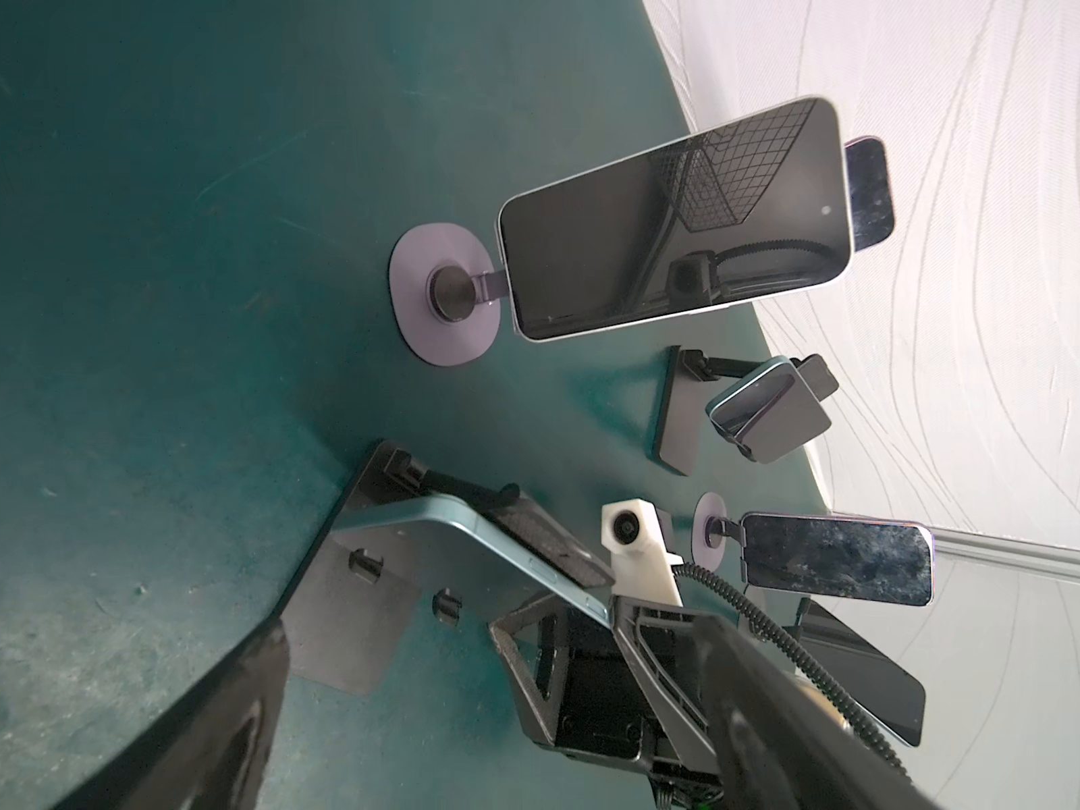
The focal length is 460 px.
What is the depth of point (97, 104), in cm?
18.2
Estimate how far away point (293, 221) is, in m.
0.230
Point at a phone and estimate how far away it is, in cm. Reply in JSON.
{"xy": [859, 558], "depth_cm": 41.3}
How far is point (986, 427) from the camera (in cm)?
56.2
